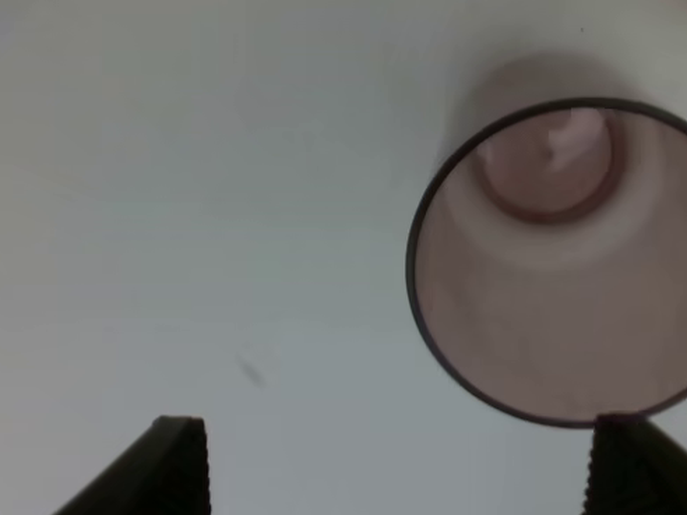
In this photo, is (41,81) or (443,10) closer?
(443,10)

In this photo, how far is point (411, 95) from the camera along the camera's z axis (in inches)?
10.08

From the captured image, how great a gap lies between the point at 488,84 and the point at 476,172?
2.7 centimetres

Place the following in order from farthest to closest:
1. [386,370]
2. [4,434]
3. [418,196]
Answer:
[4,434]
[386,370]
[418,196]

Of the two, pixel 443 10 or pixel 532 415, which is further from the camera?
pixel 443 10

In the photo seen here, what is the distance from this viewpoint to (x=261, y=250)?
0.928 feet

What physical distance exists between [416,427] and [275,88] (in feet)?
0.418

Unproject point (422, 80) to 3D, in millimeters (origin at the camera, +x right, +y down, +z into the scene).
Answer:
(24, -54, 254)

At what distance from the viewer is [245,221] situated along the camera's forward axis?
0.917 ft

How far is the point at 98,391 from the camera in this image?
1.029 ft

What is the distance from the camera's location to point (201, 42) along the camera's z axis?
0.851ft

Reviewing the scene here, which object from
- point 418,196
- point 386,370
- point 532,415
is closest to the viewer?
point 532,415

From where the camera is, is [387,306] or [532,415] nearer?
[532,415]

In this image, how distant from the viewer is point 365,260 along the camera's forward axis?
0.914ft

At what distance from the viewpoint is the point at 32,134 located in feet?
0.916

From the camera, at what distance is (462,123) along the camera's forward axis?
0.257 metres

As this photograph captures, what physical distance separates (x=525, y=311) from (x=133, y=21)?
146 millimetres

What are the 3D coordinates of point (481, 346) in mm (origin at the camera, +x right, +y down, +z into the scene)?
(31, 20, 194)

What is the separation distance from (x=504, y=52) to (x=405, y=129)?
0.123 ft

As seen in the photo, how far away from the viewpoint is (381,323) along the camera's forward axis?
28.6 cm

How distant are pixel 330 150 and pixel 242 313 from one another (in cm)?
6.7

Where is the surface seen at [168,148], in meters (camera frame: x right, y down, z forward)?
(-0.056, -0.035, 0.274)

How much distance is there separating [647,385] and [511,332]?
0.038m
